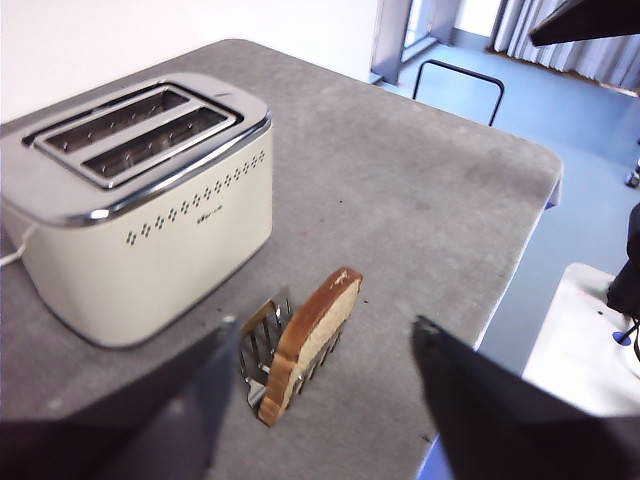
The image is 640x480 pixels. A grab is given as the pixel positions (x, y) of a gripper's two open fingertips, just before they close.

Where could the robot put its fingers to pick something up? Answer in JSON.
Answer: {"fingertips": [[289, 297], [348, 352]]}

